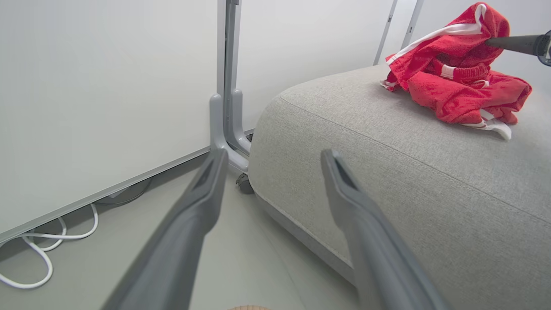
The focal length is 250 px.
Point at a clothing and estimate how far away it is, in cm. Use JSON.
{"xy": [457, 76], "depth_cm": 37.8}
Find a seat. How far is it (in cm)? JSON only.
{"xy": [413, 191], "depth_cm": 32.2}
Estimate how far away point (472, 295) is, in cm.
29.2
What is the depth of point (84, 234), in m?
0.534
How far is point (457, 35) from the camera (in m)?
0.384
